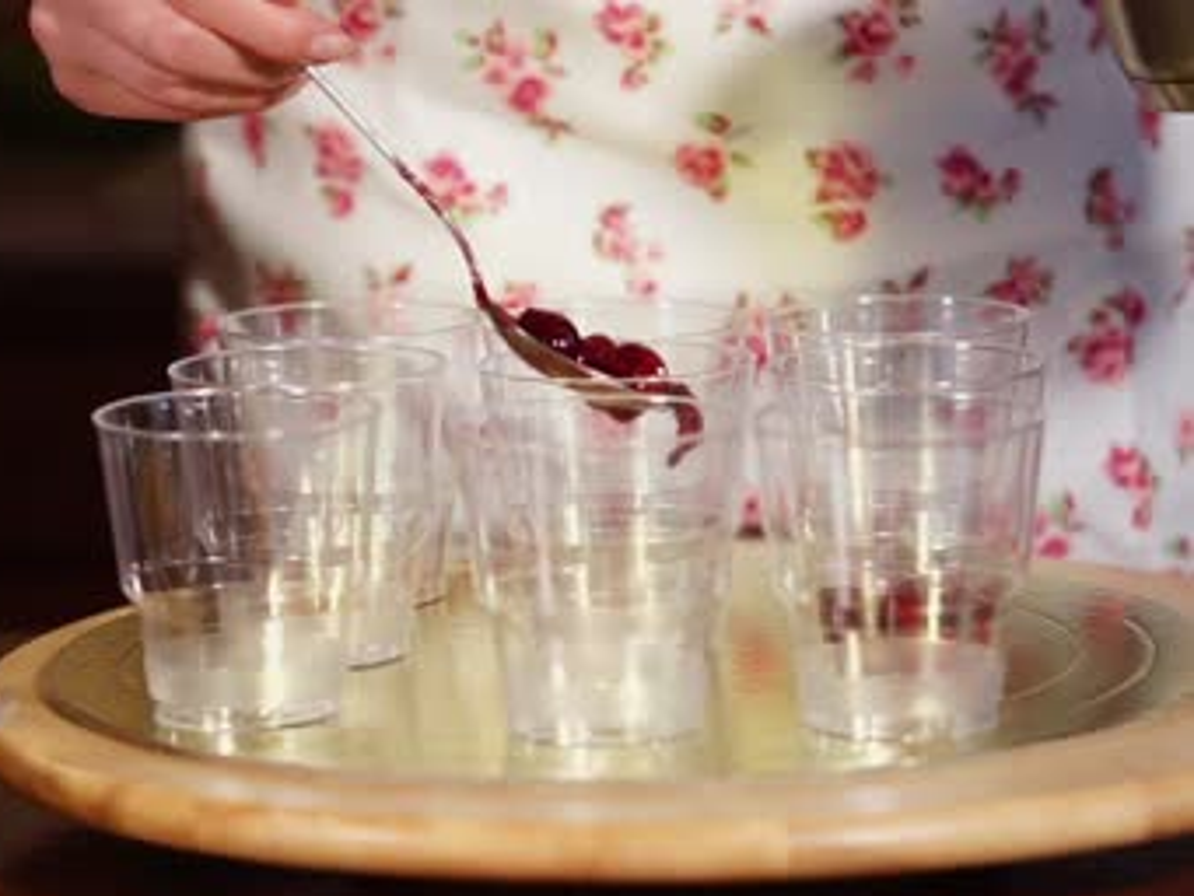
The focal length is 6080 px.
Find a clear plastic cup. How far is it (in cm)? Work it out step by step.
Pixel: (604, 551)
Endpoints: (604, 400), (604, 743)
Size in the image = 743 - 400 = 343 px
Actual size: about 9.1 cm
Depth = focal length * actual size / size in the image = 6080 * 9.1 / 343 = 161.3 cm
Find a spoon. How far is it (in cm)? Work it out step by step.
Pixel: (474, 267)
Endpoints: (309, 68), (614, 397)
Size in the image = sqrt((614 - 309)^2 + (397 - 68)^2) = 449 px
Actual size: about 12.8 cm
Depth = focal length * actual size / size in the image = 6080 * 12.8 / 449 = 173.3 cm
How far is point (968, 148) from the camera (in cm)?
194.8
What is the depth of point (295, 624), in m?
1.66
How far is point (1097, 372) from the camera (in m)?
1.99
